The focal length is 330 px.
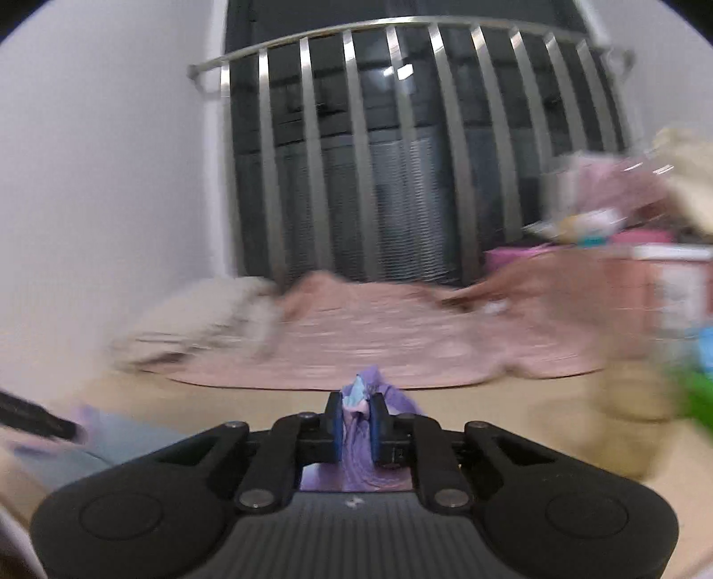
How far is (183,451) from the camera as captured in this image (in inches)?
2.75

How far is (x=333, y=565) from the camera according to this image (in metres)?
0.038

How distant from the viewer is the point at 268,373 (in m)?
0.440

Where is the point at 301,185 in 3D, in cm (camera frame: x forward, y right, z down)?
(89.1, -16.1, -39.1)

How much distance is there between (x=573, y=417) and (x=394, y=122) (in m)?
0.887

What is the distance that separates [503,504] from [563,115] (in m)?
1.134

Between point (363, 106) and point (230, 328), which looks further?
point (363, 106)

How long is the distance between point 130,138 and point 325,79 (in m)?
0.593

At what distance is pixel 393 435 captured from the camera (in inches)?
3.85

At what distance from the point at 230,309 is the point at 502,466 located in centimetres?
54.1

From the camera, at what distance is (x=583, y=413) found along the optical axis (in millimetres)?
246

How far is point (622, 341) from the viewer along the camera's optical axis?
12.51 inches

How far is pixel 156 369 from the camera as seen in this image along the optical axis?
51.7 cm

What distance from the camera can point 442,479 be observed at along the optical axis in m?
0.061

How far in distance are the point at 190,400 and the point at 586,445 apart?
44.0 cm

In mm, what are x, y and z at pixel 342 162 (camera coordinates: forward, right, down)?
(867, -42, -452)

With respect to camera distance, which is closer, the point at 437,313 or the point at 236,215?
the point at 437,313

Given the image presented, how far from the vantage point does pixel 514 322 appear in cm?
53.2

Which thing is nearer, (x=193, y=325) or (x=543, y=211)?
(x=193, y=325)

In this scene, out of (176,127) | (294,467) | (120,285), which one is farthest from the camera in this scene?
(176,127)

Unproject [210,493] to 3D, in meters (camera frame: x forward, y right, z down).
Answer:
(0.052, -0.028, 0.033)

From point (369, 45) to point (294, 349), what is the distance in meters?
0.952

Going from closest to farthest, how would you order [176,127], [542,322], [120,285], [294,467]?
[294,467]
[542,322]
[120,285]
[176,127]
